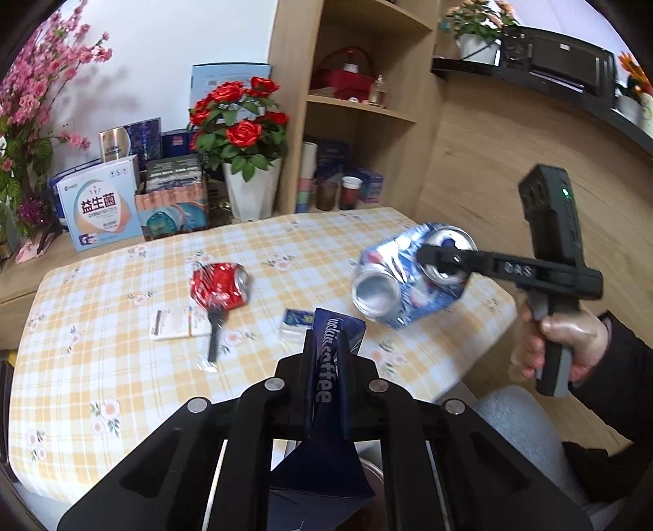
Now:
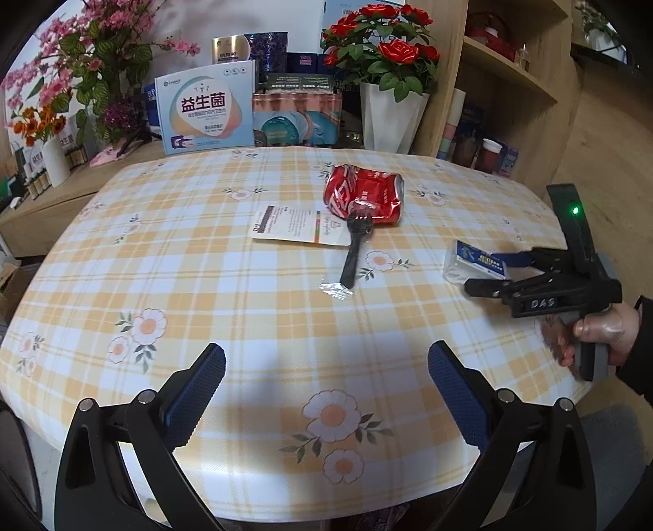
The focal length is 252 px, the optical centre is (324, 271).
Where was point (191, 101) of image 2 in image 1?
[88, 203]
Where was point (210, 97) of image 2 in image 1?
[103, 198]
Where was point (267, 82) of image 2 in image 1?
[147, 171]
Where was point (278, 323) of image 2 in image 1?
[178, 392]
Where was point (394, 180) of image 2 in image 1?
[235, 273]
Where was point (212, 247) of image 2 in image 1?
[130, 349]
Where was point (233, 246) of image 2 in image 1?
[143, 346]
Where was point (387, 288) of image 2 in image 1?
[238, 357]
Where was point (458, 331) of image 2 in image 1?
hidden
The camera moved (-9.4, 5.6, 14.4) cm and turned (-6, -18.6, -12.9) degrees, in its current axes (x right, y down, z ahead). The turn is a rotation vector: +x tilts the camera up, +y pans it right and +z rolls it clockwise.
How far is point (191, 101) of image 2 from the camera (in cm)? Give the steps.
In image 1: (88, 203)
Lens distortion: too large to triangulate
Estimated depth ~ 46.3 cm
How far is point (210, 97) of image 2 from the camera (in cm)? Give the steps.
In image 1: (103, 198)
Lens distortion: too large to triangulate
Estimated depth ~ 46.8 cm
